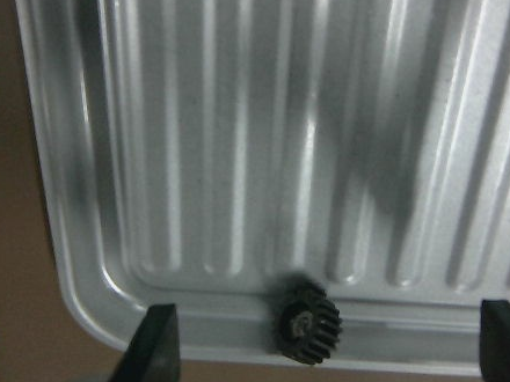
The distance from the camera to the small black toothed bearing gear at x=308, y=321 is 0.175 m.
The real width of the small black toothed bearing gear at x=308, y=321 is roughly 0.021 m.
